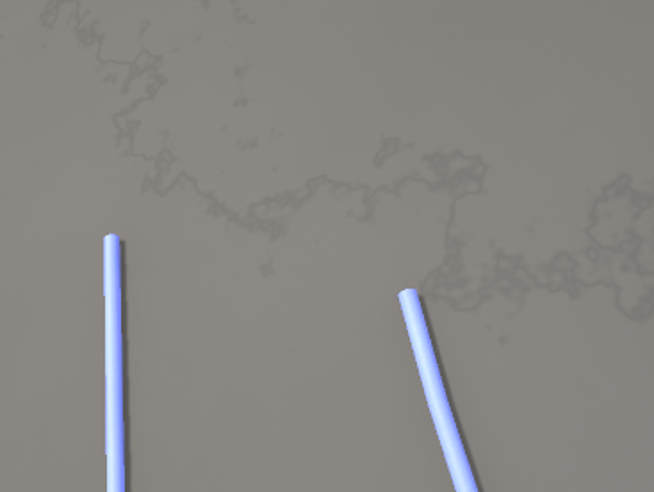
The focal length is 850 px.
Taking 10 centimeters as the threshold, is the spot at x=531, y=476 beyond it from the camera?
yes
the camera and the spot at x=428, y=343 less than 10 centimeters apart?
no
How far is the spot at x=236, y=184 away from the spot at x=179, y=196 in centimeters? Number only.
2.1
What's the distance to the spot at x=179, y=196 from the camera position in centimeters? Number only.
27.5
Give the depth of the spot at x=588, y=13 relative to the camera. In centimeters, please. Number only.
24.6
Which one is farther, camera-wise: the spot at x=262, y=189 or the spot at x=0, y=88?
spot at x=0, y=88
What's the range from the camera to the spot at x=236, y=184 in centimeters? Number only.
26.9
